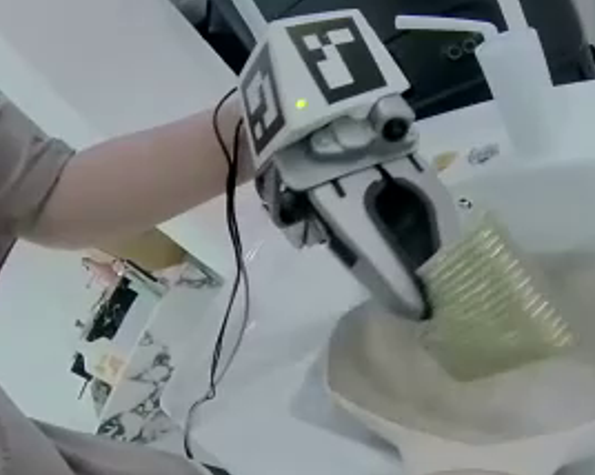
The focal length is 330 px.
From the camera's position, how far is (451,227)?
0.722 ft

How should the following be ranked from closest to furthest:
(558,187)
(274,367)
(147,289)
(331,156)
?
(331,156), (558,187), (274,367), (147,289)

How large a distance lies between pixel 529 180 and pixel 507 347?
222 millimetres

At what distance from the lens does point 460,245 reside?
0.164m

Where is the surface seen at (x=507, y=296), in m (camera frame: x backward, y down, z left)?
(-0.143, 0.025, -0.102)

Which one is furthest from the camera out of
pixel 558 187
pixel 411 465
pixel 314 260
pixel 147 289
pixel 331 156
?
pixel 147 289

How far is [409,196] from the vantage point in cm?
22.8

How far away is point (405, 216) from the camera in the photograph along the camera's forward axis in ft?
0.773

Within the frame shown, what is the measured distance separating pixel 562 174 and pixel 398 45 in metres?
0.375

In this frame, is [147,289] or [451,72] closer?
[451,72]

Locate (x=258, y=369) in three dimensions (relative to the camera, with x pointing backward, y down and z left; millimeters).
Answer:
(-370, 141, 49)

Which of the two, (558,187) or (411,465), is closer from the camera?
(411,465)

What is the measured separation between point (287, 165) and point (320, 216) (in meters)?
0.036

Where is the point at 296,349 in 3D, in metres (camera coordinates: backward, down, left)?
(-0.353, 0.115, 0.005)

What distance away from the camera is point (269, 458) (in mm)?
270

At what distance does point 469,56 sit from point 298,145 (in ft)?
1.417

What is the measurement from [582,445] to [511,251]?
10.0cm

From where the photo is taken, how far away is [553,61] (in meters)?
0.425

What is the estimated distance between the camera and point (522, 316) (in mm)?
135

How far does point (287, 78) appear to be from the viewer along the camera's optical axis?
187 millimetres

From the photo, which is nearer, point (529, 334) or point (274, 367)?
point (529, 334)

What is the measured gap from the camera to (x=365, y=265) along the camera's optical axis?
201 millimetres

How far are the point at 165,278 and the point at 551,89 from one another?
0.961 metres
